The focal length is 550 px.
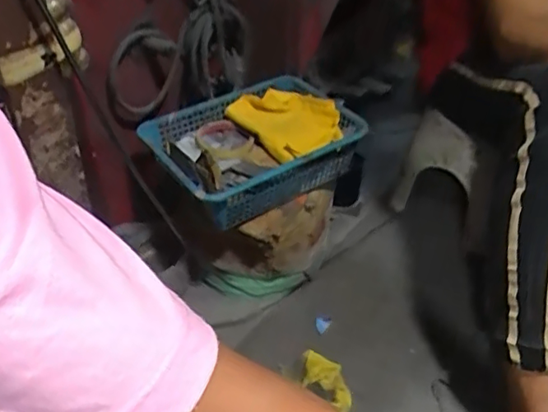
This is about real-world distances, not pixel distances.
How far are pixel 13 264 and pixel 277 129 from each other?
0.774m

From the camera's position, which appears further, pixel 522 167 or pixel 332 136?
pixel 332 136

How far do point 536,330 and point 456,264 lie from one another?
1.530 ft

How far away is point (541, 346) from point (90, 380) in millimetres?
555

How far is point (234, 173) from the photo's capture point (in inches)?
33.73

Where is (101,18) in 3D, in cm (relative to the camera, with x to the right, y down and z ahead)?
(-25.6, -27.8, 82.1)

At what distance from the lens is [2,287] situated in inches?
7.27

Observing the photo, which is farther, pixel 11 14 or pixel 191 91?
pixel 191 91

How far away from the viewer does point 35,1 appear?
0.411m

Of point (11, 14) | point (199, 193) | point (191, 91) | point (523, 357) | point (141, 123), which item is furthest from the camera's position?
point (191, 91)

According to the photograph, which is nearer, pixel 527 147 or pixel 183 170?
pixel 527 147

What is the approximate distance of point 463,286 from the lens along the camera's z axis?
1000 mm

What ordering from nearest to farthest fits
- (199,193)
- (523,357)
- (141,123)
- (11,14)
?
(11,14)
(523,357)
(199,193)
(141,123)

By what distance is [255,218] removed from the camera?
82.4 cm

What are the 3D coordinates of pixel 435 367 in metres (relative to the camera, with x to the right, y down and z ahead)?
(0.242, 0.241, 0.830)

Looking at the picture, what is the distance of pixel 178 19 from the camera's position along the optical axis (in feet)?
3.038

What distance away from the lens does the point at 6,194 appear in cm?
20.0

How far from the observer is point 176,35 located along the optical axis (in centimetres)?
92.8

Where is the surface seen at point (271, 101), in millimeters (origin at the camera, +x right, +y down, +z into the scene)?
(-4, -184, 977)

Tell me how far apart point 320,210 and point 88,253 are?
0.742m

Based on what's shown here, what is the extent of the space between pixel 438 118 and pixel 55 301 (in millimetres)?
947

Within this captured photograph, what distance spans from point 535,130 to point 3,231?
1.672ft

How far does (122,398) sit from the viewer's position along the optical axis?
0.199m
